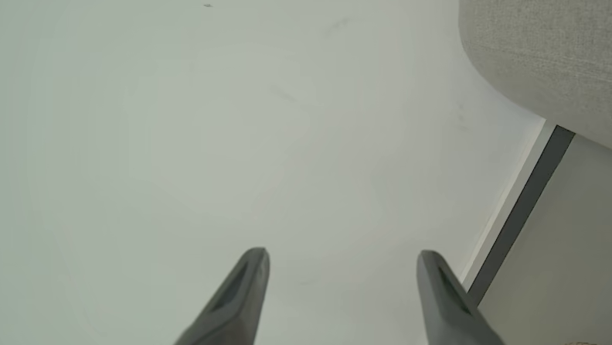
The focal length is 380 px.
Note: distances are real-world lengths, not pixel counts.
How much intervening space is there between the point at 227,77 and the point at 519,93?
378mm

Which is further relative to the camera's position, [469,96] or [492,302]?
[492,302]

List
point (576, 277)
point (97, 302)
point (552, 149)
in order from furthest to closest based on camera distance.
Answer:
point (97, 302), point (552, 149), point (576, 277)

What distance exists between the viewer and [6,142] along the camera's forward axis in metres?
0.58

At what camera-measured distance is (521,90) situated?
32.6 cm

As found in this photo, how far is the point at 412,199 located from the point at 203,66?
37.8cm

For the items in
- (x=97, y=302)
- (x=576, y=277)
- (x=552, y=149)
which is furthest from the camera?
(x=97, y=302)

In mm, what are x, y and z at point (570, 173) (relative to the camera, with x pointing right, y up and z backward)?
(439, 3, -588)

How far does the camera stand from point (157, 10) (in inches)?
20.90

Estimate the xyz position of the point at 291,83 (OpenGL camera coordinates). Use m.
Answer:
(-0.020, 0.124, -0.565)

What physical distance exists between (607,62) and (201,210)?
56.2 centimetres

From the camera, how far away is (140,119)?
0.58 meters

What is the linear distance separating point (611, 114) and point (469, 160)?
411mm

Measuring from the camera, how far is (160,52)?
0.55 meters

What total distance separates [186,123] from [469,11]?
0.40m

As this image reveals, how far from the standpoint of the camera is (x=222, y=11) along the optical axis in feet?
1.75

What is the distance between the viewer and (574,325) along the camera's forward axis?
19.56 inches

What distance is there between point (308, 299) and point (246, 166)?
286 mm

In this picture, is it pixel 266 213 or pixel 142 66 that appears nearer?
pixel 142 66

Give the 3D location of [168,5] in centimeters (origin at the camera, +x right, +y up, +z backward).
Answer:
(-17.2, 20.7, -52.8)

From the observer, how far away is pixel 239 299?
0.282 feet

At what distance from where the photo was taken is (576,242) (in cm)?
54.0

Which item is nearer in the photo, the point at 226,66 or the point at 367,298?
the point at 226,66
